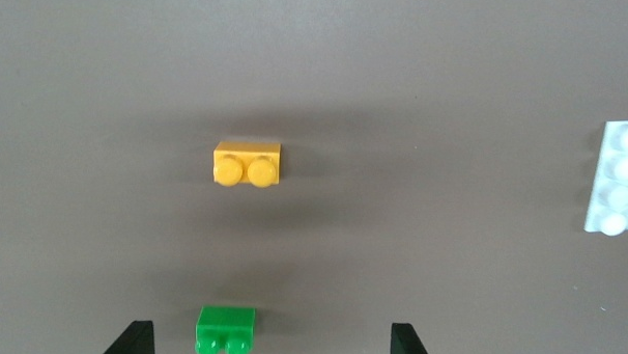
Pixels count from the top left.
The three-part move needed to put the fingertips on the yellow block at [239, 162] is 4.6 cm to the left, 6.0 cm up and 21.8 cm forward.
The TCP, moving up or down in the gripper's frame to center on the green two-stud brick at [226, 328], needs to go 12.7 cm down.
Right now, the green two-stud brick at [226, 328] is 30.8 cm from the gripper tips.
